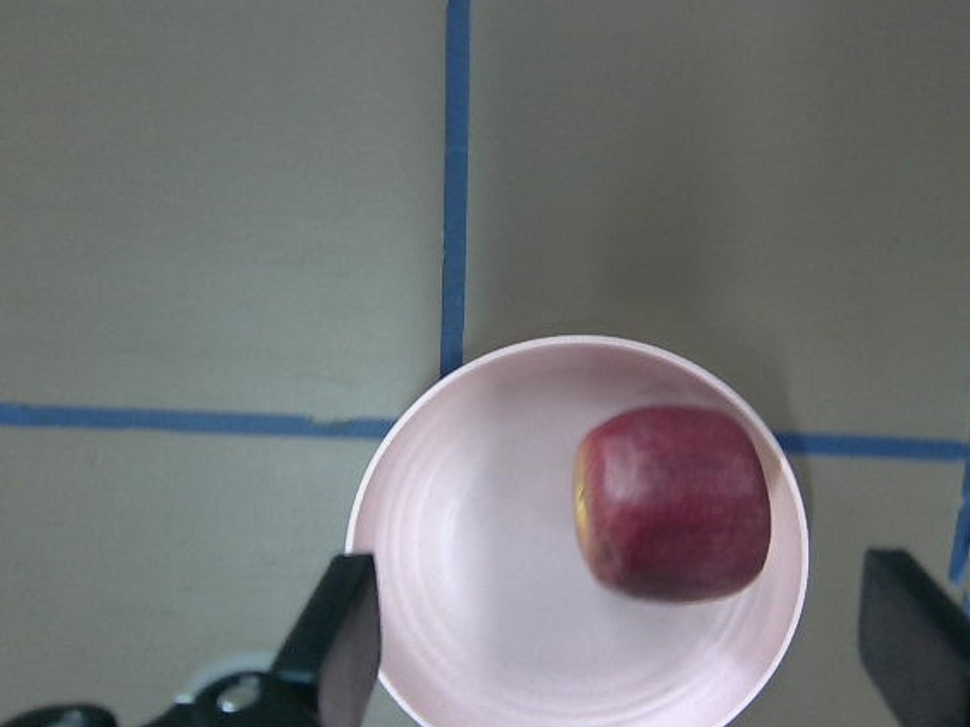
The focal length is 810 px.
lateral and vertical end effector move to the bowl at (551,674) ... left by 2.0 cm, down by 14.4 cm
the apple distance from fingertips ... 12.8 cm
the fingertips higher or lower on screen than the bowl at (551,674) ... higher
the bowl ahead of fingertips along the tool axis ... 19.2 cm
